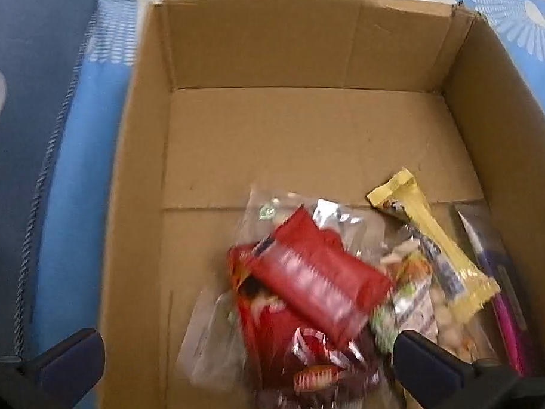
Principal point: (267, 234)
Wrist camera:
Q: What is the position of the red pack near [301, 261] in millimetres, measured from the camera along the axes x right, y down, z forward?
A: (30, 22, 271)
